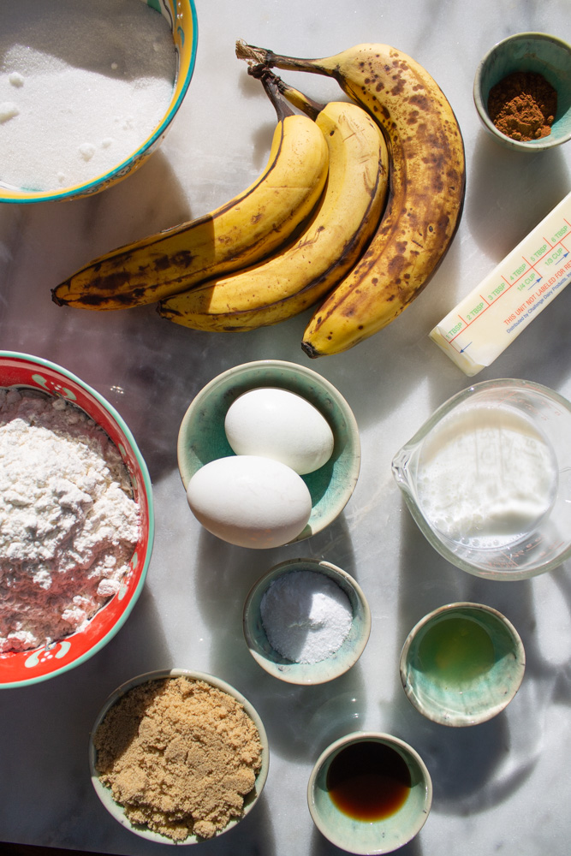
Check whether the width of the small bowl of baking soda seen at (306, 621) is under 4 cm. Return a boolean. False
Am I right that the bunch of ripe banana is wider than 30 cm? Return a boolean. False
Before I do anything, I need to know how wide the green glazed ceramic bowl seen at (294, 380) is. 9.5 cm
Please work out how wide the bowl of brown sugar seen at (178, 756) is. 9.3 cm
